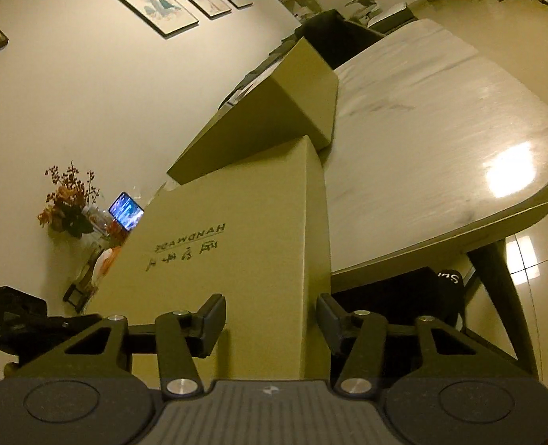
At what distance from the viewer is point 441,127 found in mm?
236

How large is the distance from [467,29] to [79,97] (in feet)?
10.094

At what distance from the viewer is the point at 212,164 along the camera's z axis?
433mm

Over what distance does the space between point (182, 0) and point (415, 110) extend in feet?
8.083

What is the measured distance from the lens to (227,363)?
0.131 m

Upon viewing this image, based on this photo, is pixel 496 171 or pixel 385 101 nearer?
pixel 496 171

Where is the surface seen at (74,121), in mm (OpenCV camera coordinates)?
(-870, -448, 1024)

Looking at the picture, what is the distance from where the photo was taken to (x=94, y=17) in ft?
3.925

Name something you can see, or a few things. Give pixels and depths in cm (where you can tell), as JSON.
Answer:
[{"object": "marble table", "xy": [445, 134], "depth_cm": 22.5}, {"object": "lit screen", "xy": [126, 209], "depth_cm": 76.8}, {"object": "dark table leg", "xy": [504, 293]}, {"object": "open cardboard carton", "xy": [267, 127], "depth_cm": 36.2}]

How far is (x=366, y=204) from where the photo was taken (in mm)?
247

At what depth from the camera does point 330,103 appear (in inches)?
16.88

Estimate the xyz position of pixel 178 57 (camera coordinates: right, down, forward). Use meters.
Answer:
(-0.615, -1.077, 1.633)

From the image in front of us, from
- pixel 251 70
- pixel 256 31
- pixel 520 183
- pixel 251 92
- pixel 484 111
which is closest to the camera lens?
pixel 520 183

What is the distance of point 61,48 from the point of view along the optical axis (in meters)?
1.016

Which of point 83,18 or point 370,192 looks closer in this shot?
point 370,192

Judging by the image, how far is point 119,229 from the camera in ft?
2.641

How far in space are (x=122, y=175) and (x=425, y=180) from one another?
4.025 feet

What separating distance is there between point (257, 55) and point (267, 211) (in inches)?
104.54
